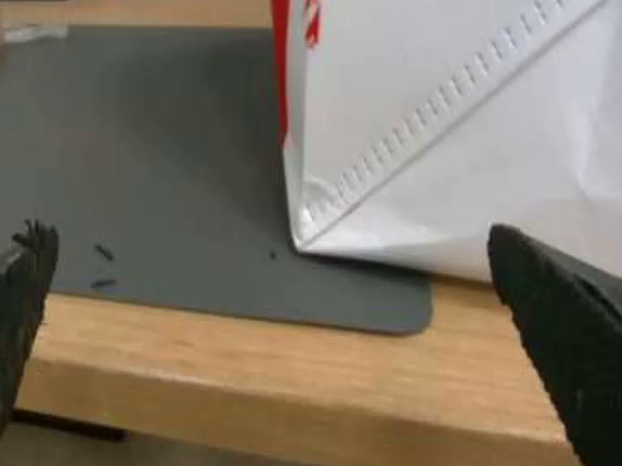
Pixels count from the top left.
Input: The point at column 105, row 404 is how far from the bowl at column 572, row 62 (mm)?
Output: Can't see any bowl.
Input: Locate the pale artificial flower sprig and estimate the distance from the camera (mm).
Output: Not visible.
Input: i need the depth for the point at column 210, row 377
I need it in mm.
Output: 215
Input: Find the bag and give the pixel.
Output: column 515, row 73
